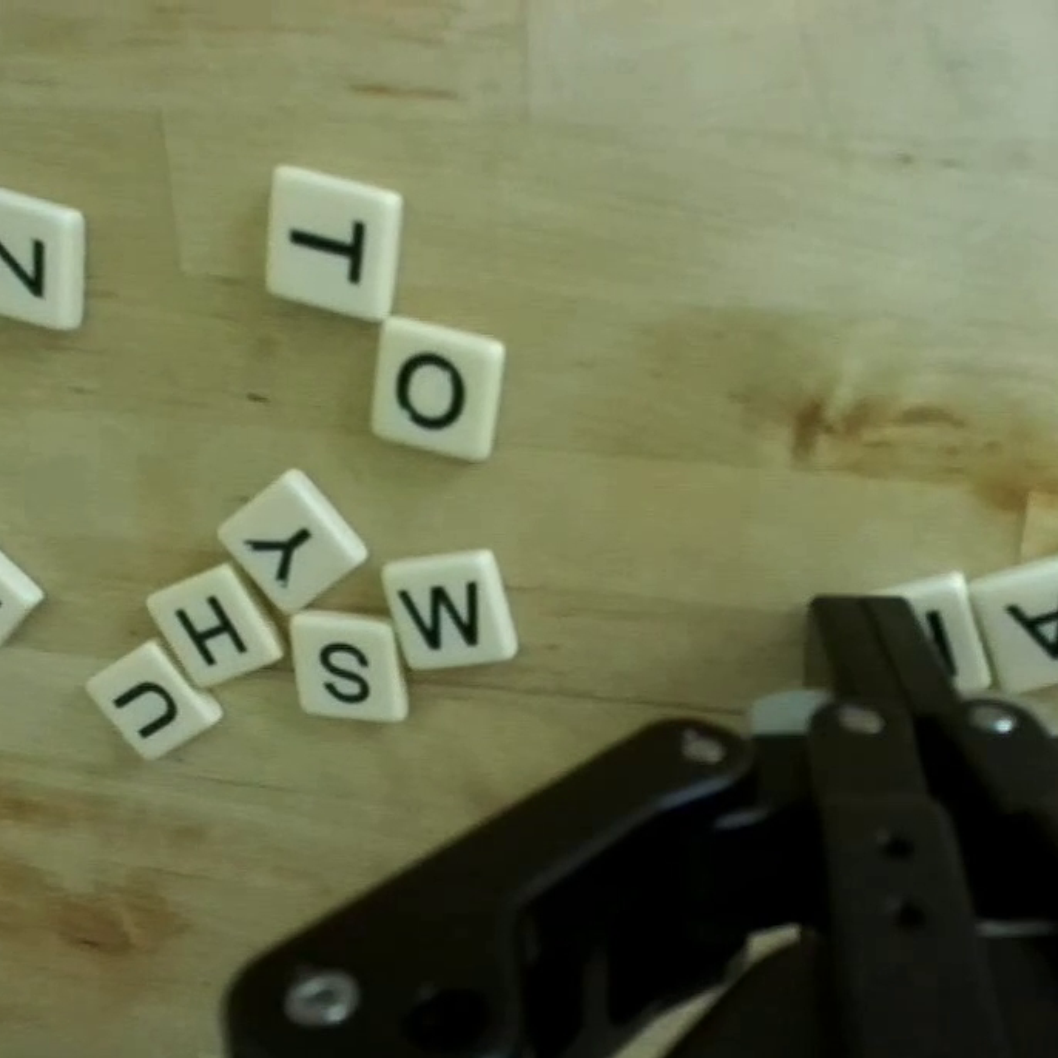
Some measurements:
Prompt: Depth to the letters at (349, 668), please.
Response: Around 19.2 cm

Prompt: What does the letters at (349, 668) measure across?
Response: Around 1.9 cm

Prompt: Depth of the partly hidden tile at (960, 630) from the viewer?
Response: Around 17.0 cm

